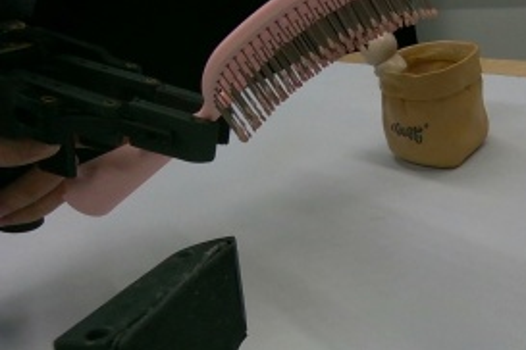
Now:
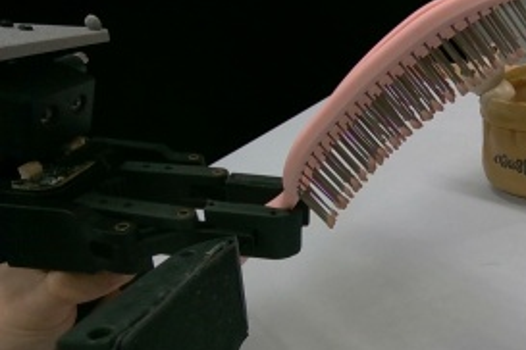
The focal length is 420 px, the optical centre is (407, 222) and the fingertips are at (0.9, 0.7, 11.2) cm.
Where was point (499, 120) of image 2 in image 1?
[391, 89]
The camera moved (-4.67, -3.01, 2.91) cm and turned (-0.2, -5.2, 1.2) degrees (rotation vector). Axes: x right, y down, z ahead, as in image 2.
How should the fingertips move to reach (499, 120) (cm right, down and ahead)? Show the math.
In image 1: (391, 89)
Lens distortion: small
Corrected for the turn = (391, 89) rotated by (0.2, 5.2, -1.2) degrees = (426, 87)
Disparity in x = 426 - 499 = -73 px
Pixels from centre = 426 - 407 = 19 px
Depth = (focal length * move right - pixels from centre * move ahead) / disparity = (420 * (-4.67) - 19 * 2.91) / (-73) = (-1961.4 - 55.29) / (-73) = -2016.69 / (-73) = 27.6 cm
Right of the camera = (x - centre x) * depth / focal length = (499 - 407) * 27.6 / 420 = 6.0 cm
Down from the camera = (y - centre y) * depth / focal length = (120 - 222) * 27.6 / 420 = -6.7 cm
Offset = (right, down, depth) - fingertips = (6.0, -6.7, 27.6) - (0.9, 0.7, 11.2) = (5.1, -7.4, 16.4) cm
Between the fingers? no
